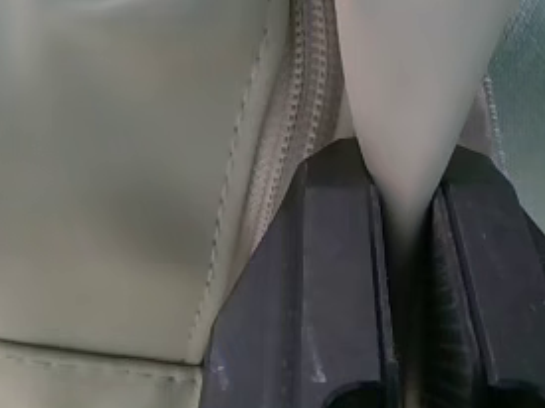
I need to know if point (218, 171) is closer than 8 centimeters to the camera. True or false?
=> false
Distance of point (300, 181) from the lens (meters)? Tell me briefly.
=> Point (300, 181) has a depth from the camera of 0.084 meters.
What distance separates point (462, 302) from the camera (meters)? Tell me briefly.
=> From where the picture was taken, point (462, 302) is about 0.067 meters away.
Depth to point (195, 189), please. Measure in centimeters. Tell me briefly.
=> Point (195, 189) has a depth from the camera of 10.6 centimeters.
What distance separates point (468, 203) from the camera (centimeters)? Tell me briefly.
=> Relative to the camera, point (468, 203) sits at a depth of 7.6 centimeters.
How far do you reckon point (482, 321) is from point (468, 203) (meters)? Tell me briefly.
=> Straight-line distance, point (482, 321) to point (468, 203): 0.014 meters.
